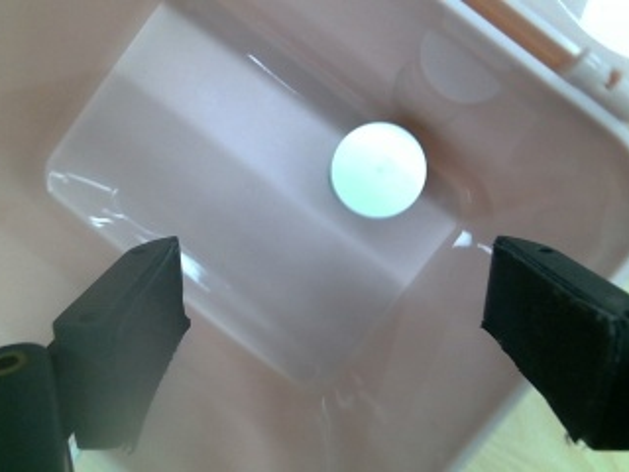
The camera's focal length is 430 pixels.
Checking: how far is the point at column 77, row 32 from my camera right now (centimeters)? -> Roughly 20.2 cm.
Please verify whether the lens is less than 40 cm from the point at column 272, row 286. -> yes
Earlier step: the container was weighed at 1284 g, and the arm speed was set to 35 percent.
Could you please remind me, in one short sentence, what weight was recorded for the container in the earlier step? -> The container was recorded as weighing 1284 g.
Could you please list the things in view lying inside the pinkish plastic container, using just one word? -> Disc
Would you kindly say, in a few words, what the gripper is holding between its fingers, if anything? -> Nothing at all.
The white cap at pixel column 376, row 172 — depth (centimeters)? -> It's 18.0 cm away.
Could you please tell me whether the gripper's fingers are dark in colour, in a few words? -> Yes, they are dark.
